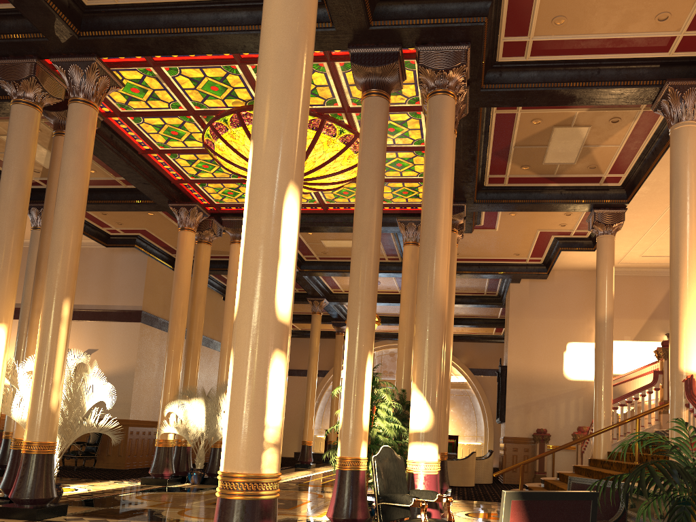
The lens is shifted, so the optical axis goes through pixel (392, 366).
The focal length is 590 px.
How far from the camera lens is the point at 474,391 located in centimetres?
2828

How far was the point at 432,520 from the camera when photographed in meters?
5.04

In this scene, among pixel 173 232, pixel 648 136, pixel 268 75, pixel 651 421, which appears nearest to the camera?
pixel 268 75

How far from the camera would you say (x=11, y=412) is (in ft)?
25.6

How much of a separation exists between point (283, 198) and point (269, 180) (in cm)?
13

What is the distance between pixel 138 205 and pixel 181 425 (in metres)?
4.89

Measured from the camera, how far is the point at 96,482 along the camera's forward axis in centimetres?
1196

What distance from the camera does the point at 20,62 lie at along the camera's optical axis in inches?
305

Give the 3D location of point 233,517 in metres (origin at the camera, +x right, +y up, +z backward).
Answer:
(-0.90, -0.86, -3.34)

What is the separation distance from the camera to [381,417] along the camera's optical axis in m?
7.91

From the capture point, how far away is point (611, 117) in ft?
29.8

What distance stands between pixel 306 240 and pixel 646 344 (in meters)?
9.98

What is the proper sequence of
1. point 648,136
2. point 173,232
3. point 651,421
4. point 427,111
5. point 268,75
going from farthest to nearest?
1. point 173,232
2. point 651,421
3. point 648,136
4. point 427,111
5. point 268,75

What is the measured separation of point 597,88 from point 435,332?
4.09m

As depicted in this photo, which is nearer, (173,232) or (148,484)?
(148,484)

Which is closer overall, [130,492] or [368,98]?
[368,98]

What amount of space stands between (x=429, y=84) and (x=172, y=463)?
8.80 metres

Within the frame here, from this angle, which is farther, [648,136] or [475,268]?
[475,268]

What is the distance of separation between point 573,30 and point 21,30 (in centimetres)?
687

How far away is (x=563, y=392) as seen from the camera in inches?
673

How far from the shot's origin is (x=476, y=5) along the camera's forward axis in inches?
265

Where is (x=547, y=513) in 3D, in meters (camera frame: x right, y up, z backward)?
(0.84, -0.80, -3.22)

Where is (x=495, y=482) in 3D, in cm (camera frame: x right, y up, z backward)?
(296, -338, -1712)
